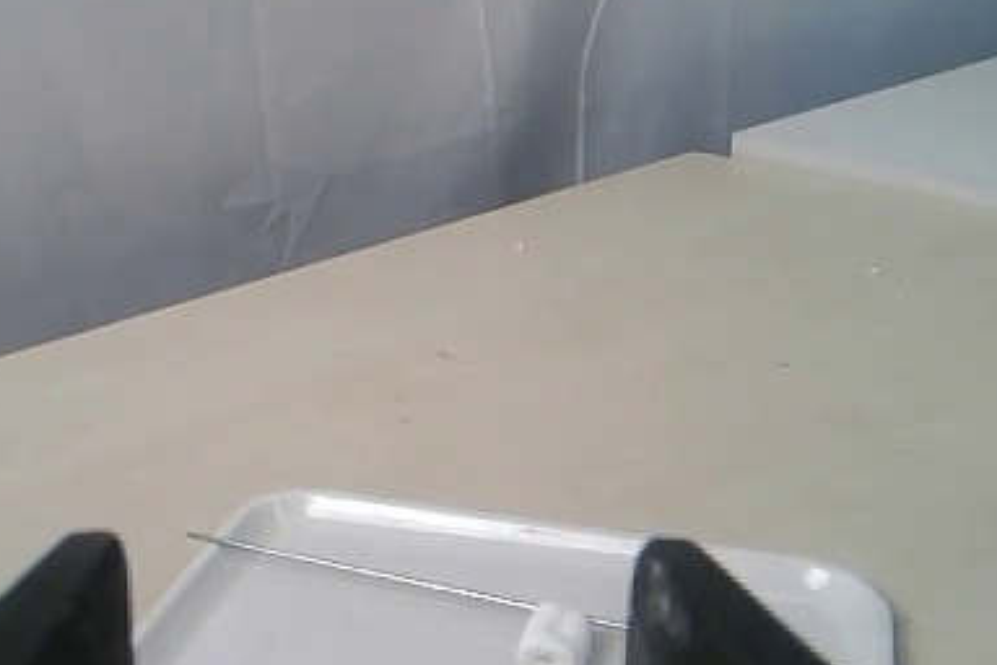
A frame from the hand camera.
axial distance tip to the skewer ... 364 mm.
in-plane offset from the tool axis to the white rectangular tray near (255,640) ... Left by 45 mm, down by 226 mm.
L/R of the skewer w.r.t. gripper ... Left.
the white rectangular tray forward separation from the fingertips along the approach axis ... 306 mm.
